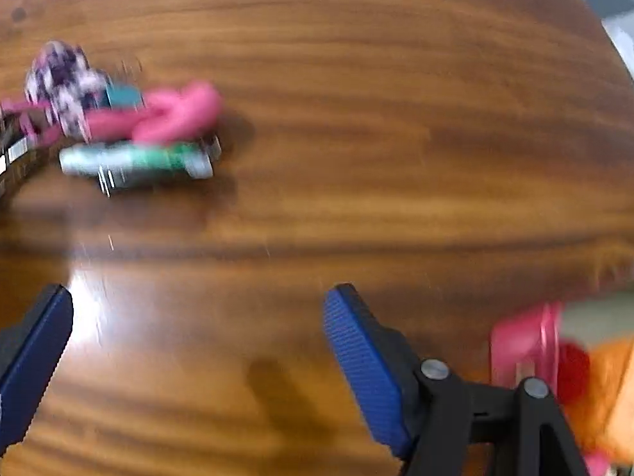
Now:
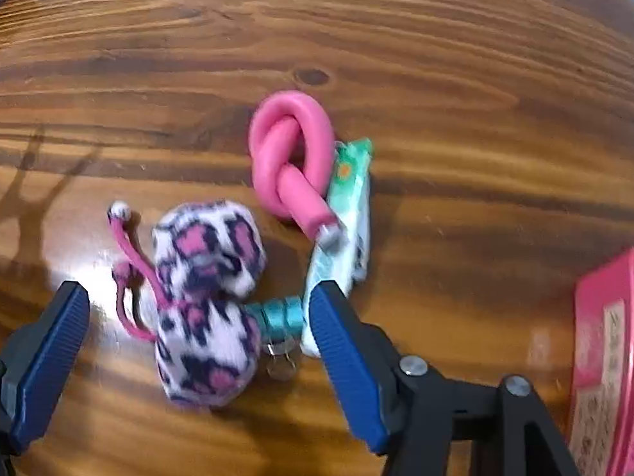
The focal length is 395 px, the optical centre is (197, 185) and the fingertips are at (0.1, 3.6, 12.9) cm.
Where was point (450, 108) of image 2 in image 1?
[353, 157]
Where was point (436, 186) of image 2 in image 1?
[332, 246]
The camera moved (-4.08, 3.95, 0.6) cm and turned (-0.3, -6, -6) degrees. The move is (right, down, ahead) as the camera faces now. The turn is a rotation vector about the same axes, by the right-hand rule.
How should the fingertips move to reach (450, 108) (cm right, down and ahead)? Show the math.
Same point in image 1: (353, 157)
Lens distortion: too large to triangulate
Estimated depth: about 20.4 cm
Right of the camera: about 15.7 cm
Down from the camera: about -4.7 cm
From the fingertips = (right, down, depth) - fingertips = (15.7, -4.7, 20.4) - (0.1, 3.6, 12.9) = (15.6, -8.3, 7.5) cm
Would the fingertips close on that exact spot? no
